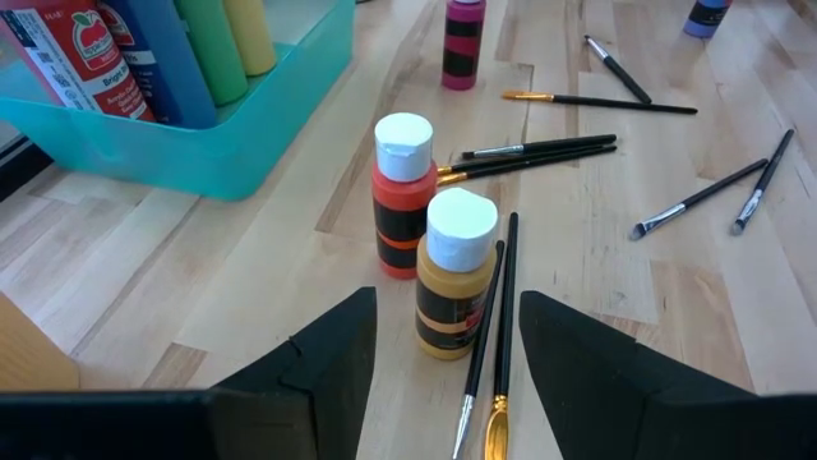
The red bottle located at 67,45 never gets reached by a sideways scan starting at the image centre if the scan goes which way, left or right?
Right.
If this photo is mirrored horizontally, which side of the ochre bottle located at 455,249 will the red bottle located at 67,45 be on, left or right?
Right.
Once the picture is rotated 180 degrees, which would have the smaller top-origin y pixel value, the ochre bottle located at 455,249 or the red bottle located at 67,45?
The ochre bottle.
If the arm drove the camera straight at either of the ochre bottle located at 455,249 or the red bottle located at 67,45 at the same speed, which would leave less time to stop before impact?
The ochre bottle.
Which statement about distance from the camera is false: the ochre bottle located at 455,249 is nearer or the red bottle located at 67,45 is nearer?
The red bottle is nearer.
